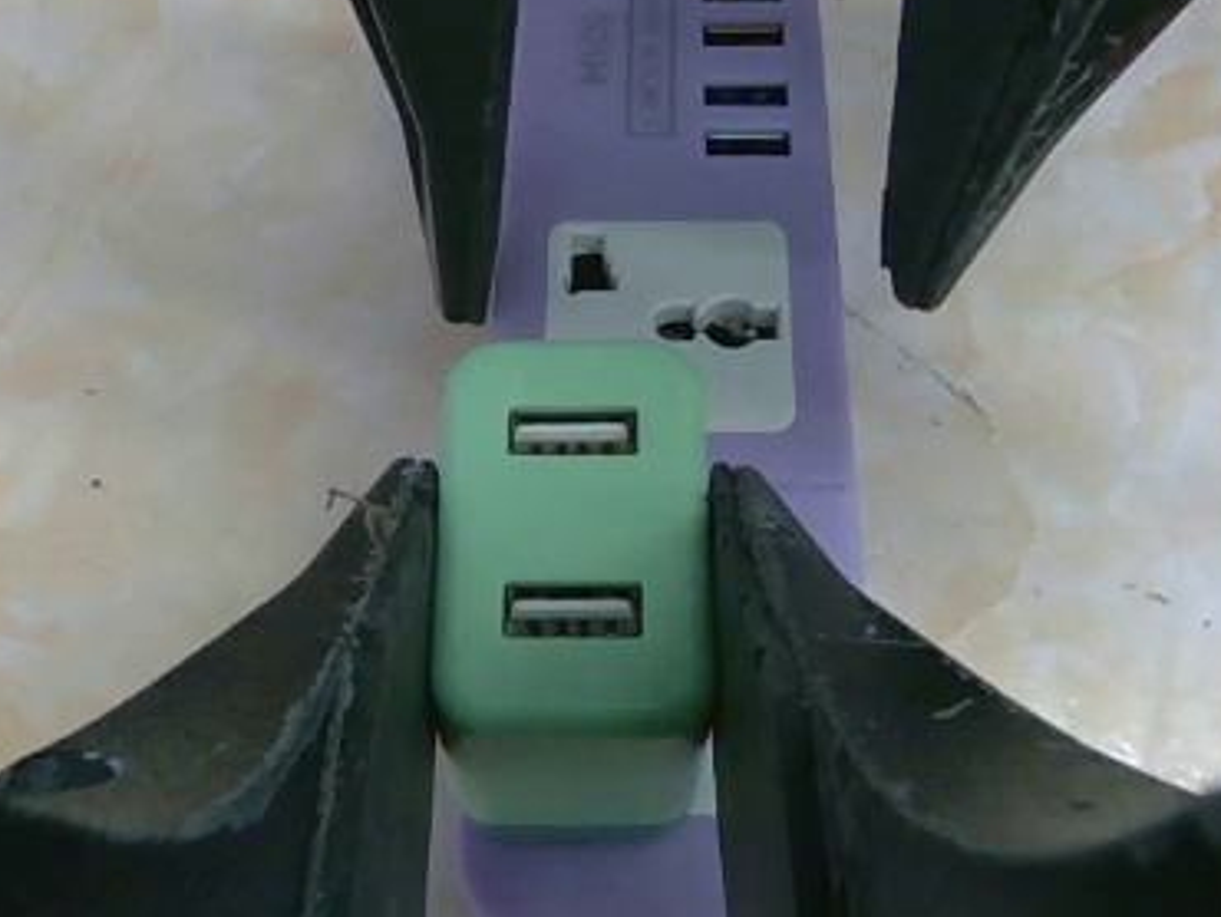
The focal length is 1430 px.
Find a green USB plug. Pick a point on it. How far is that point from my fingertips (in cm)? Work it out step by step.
Where the fingertips would meet: pixel (577, 502), depth ≈ 14.9 cm
Green USB plug: pixel (569, 671), depth ≈ 12.4 cm
Forward = object depth − fingertip depth = 12.4 − 14.9 = -2.5 cm
Right of the fingertips ≈ -0.1 cm
Down from the fingertips ≈ 1.2 cm
Straight-line distance = √(forward² + right² + down²) = √((-2.5)² + (-0.1)² + 1.2²) = 2.8 cm
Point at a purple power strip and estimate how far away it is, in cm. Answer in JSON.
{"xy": [664, 117], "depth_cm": 21.2}
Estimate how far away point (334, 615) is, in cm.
10.1
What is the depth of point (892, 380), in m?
0.225
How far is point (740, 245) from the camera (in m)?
0.199
